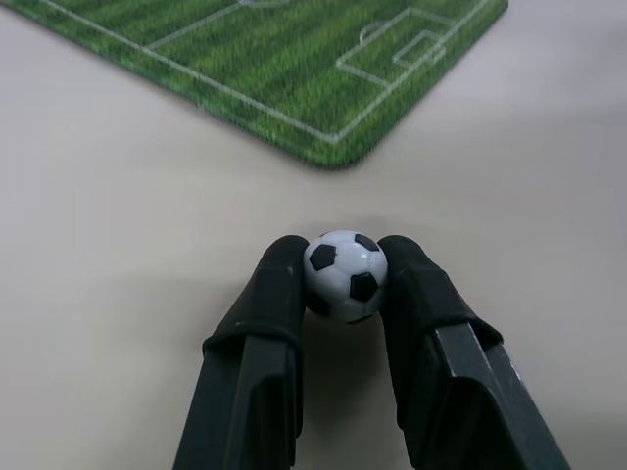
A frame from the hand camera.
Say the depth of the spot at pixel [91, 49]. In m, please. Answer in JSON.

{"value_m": 0.186}

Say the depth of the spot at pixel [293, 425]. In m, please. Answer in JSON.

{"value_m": 0.064}

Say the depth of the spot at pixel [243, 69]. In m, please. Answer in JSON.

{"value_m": 0.173}

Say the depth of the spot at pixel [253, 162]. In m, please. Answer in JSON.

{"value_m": 0.137}

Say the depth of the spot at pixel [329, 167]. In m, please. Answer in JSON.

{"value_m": 0.135}

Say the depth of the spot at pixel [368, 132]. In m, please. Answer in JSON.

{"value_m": 0.146}

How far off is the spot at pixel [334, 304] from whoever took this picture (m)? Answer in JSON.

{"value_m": 0.081}

